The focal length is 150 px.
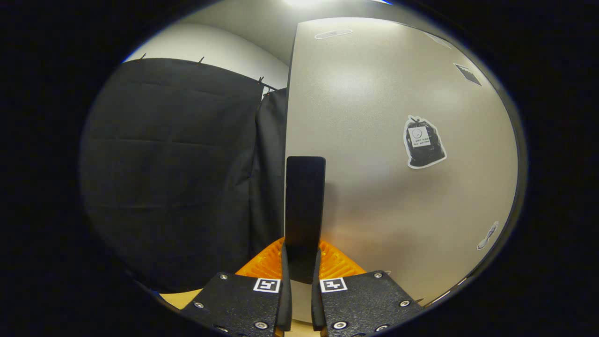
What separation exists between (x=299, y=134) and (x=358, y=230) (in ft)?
0.42

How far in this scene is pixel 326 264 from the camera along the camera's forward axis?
3.50 inches

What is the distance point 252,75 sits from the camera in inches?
44.40

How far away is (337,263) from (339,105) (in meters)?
0.16

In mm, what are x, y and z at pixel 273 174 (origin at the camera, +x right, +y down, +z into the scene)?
(-152, 17, 815)

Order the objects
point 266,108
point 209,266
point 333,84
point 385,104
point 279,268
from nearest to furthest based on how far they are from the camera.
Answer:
point 279,268 < point 385,104 < point 333,84 < point 209,266 < point 266,108

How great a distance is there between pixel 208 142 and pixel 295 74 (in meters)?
0.70

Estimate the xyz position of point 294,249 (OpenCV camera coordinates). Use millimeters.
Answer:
(-5, 79, 119)

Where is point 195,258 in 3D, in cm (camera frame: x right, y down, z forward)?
(-55.2, 51.4, 50.9)

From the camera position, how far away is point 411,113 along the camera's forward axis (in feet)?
0.33

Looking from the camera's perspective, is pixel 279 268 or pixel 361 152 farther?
pixel 361 152

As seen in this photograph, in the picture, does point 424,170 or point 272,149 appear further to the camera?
point 272,149

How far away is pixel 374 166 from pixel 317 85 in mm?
122

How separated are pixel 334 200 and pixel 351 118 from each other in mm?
91

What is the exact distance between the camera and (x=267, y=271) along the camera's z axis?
0.253 feet

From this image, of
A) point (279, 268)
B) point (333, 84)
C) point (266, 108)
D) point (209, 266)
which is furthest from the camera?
point (266, 108)

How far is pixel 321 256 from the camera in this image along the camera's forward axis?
102mm

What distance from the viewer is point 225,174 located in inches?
28.90

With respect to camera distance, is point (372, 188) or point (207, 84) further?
point (207, 84)

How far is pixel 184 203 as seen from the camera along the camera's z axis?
53.2 cm

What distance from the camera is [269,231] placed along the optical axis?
2.519 ft

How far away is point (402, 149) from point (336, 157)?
6.4 cm

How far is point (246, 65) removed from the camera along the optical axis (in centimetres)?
106.8
